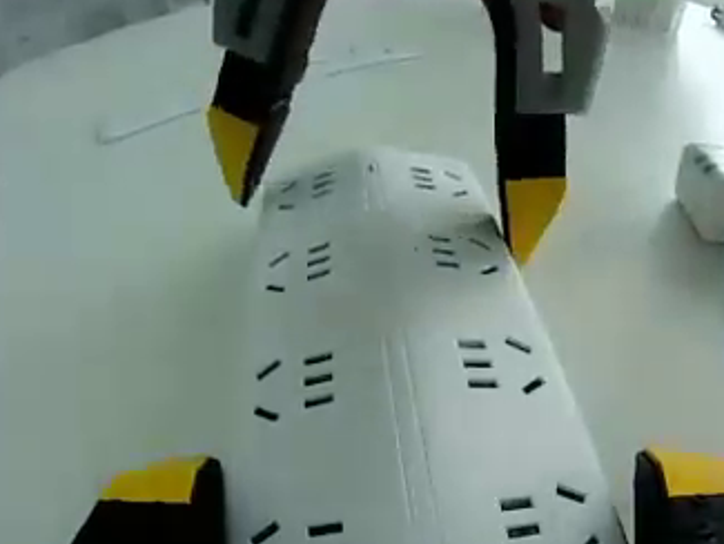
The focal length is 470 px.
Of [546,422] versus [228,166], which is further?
[228,166]

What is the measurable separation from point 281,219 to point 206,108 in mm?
220

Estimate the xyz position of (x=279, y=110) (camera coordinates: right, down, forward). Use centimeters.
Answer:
(-2.9, -5.5, 15.4)

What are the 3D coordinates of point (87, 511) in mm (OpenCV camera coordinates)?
(-88, 75, 115)

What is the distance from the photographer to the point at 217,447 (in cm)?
13.5

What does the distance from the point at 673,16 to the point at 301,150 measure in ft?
2.339

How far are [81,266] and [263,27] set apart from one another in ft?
0.488

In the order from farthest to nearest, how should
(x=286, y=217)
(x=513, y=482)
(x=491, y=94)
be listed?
(x=491, y=94) → (x=286, y=217) → (x=513, y=482)

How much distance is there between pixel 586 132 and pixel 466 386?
24.8cm

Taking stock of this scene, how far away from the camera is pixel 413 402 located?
0.346ft

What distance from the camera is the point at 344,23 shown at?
1.759 feet

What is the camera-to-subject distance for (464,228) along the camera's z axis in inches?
6.21

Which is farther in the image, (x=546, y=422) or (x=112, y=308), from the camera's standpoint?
(x=112, y=308)

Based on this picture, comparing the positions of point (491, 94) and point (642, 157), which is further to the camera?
point (491, 94)

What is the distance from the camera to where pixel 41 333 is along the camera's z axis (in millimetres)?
171

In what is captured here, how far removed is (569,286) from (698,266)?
0.074 m

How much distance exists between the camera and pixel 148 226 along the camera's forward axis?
224 mm

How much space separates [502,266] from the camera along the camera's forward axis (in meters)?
0.146

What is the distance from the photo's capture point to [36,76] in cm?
52.4

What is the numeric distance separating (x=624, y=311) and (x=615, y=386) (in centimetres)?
3.8

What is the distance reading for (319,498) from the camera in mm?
92

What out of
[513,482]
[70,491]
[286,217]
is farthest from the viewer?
[286,217]

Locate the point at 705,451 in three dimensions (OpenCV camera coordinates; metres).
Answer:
(0.109, 0.061, 0.115)
